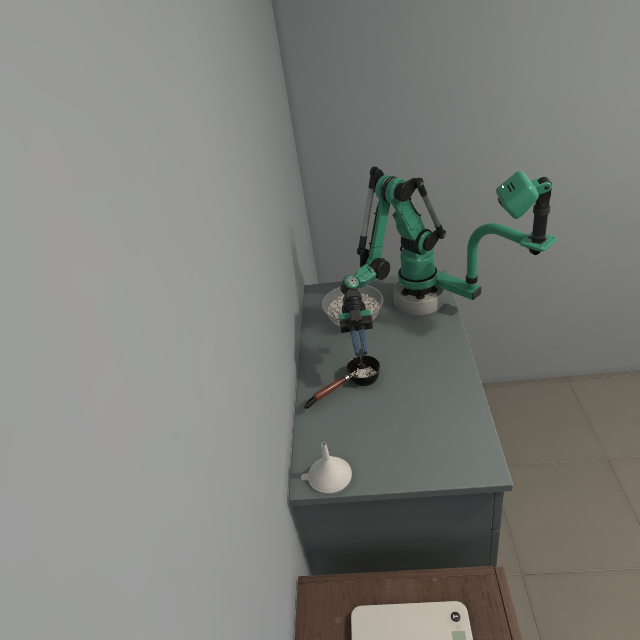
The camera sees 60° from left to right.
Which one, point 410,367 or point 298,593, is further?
point 410,367

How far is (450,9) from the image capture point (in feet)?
5.54

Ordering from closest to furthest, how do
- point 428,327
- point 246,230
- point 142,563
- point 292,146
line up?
1. point 142,563
2. point 246,230
3. point 428,327
4. point 292,146

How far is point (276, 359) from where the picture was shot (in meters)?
1.17

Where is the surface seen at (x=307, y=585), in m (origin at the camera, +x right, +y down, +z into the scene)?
(-0.026, 0.546, 1.135)

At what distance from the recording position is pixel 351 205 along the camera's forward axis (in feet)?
6.84

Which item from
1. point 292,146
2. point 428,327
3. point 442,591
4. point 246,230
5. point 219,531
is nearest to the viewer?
point 219,531

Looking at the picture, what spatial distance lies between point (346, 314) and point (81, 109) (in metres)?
0.92

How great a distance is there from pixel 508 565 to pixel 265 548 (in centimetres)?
134.3

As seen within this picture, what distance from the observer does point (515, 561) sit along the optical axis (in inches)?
75.78

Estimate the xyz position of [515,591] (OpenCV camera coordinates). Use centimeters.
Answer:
(65.3, 90.7, 184.4)

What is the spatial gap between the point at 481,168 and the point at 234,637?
174.6cm

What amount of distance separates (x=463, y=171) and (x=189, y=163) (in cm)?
150.4

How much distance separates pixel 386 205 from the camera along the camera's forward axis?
4.474ft

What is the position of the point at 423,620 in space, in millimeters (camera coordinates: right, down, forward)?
(194, 562, 1032)

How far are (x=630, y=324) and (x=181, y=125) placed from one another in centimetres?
230.7

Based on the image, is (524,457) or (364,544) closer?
(364,544)

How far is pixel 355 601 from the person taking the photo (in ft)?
3.59

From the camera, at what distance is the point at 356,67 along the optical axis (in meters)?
1.79

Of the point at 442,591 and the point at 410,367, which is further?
the point at 410,367

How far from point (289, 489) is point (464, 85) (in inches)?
55.86

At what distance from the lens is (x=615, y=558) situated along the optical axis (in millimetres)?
1885

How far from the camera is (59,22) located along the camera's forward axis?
0.42 meters
